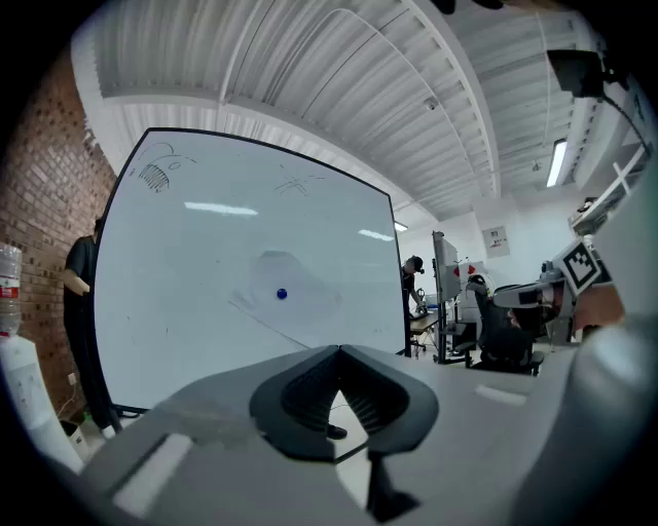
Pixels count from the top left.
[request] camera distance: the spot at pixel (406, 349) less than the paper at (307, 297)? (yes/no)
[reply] no
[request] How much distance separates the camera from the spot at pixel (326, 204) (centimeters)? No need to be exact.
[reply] approx. 59 cm
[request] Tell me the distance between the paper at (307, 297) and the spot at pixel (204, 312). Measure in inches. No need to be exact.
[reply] approx. 12 in
